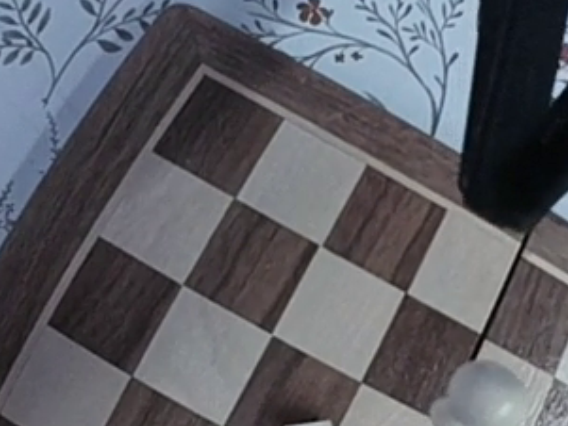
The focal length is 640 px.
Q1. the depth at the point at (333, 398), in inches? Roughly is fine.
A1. approximately 7 inches

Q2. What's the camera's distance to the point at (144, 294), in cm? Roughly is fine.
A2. approximately 19 centimetres

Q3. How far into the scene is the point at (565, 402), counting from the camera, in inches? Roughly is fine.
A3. approximately 7 inches

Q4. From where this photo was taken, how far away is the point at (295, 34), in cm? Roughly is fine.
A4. approximately 24 centimetres

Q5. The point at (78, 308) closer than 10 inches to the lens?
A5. yes

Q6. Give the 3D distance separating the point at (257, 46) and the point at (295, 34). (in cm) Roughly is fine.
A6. approximately 4 centimetres

